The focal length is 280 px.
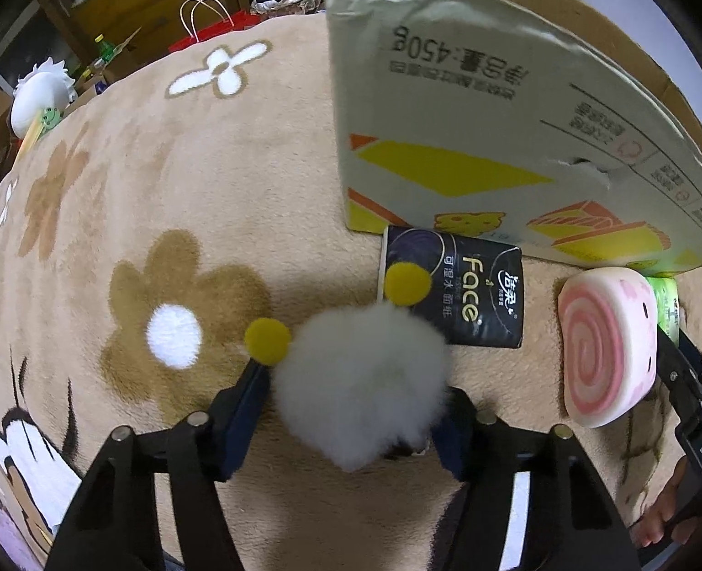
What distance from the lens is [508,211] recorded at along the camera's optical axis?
0.285 ft

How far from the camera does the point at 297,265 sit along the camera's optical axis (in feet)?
0.430

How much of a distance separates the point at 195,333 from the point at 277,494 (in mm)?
91

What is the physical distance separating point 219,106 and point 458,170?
0.177m

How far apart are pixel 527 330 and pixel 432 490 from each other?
94mm

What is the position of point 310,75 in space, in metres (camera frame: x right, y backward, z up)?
(-0.027, -0.158, 0.148)

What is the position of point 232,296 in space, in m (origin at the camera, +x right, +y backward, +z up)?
(-0.057, -0.127, -0.005)

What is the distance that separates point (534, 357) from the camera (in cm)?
12.0

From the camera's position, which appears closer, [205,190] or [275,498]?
[275,498]

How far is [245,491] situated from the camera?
0.351 ft

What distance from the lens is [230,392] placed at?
0.085m

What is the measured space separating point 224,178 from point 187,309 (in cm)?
7.5

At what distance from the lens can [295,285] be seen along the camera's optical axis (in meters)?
0.129

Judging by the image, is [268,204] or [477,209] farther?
[268,204]

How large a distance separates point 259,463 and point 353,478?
0.149ft

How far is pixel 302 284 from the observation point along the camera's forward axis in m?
0.129

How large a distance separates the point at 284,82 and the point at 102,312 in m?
0.194

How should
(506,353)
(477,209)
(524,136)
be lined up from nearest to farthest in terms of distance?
(524,136) → (477,209) → (506,353)

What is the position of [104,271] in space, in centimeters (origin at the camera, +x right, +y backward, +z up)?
(-15.5, -12.7, 1.0)

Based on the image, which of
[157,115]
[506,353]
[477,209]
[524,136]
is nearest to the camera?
[524,136]

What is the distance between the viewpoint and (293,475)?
0.361 feet

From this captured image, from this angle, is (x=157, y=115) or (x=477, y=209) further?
(x=157, y=115)

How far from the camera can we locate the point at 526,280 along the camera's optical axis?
0.422ft
